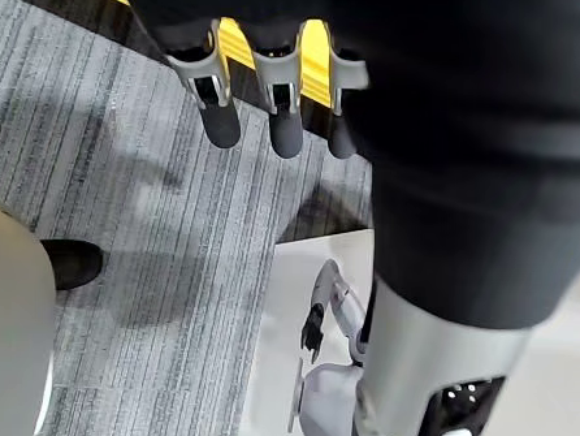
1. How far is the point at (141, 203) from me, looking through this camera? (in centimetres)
62.2
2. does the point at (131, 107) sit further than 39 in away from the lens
nope
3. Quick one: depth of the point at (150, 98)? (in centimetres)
64.6
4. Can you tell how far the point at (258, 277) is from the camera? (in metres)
0.673
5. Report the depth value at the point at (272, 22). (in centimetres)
7.3
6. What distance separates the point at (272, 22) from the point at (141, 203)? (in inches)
23.2
